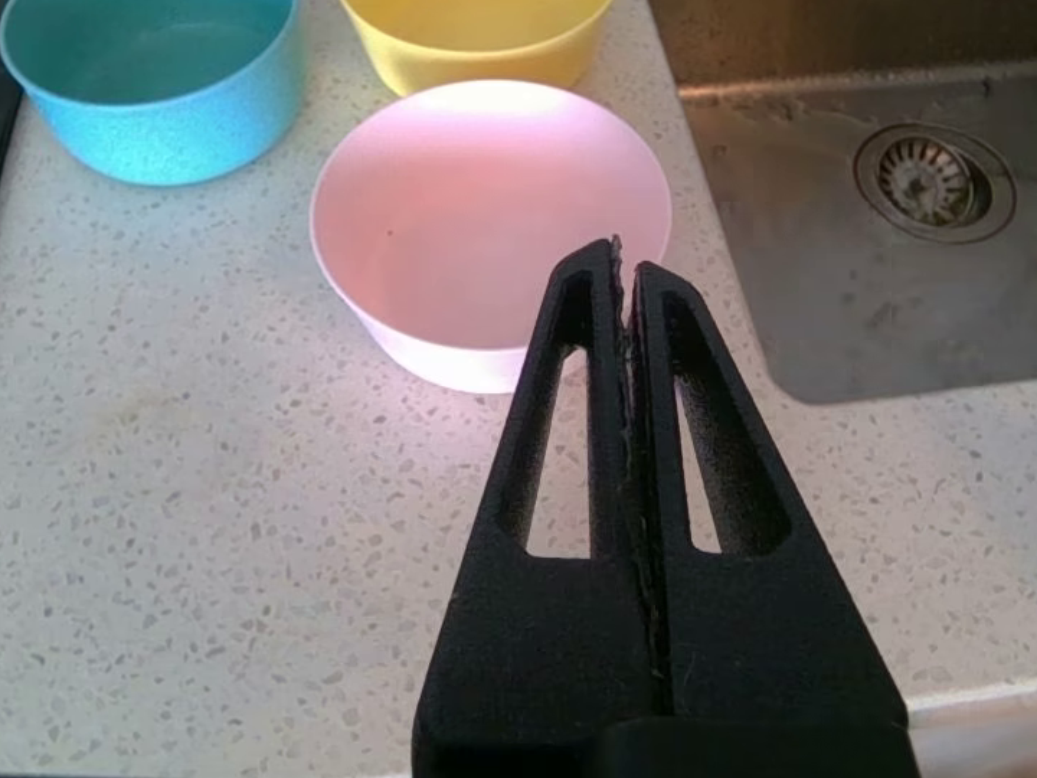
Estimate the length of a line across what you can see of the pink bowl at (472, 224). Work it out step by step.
Real size: about 11.8 cm
Endpoints: (361, 323), (604, 108)
Size in pixels = sqrt((604 - 361)^2 + (323 - 108)^2) = 324 px
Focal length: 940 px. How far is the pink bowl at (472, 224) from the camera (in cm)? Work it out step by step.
Depth = focal length * real size / size in pixels = 940 * 11.8 / 324 = 34.2 cm
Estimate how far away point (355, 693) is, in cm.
27.3
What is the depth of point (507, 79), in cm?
35.3
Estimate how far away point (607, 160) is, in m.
0.35
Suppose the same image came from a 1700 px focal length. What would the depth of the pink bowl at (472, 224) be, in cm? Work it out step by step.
Depth = focal length * real size / size in pixels = 1700 * 11.8 / 324 = 61.9 cm
